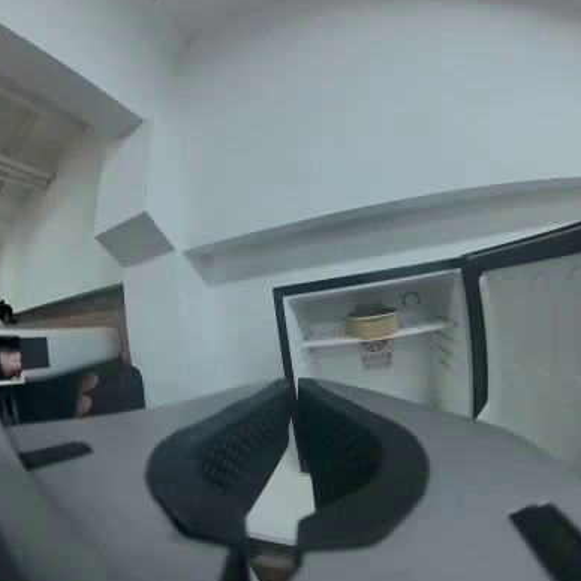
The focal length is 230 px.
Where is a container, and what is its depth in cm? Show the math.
Position in the image: (373, 322)
Opposite edges: (346, 324), (397, 318)
Size in the image = √((397 - 346)² + (324 - 318)²) = 51 px
Real size ≈ 11.3 cm
Distance = focal length · real size / size in the image = 230 · 11.3 / 51 = 51.0 cm
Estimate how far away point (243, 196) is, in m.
0.847
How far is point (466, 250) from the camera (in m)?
0.764
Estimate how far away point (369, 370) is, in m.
0.616
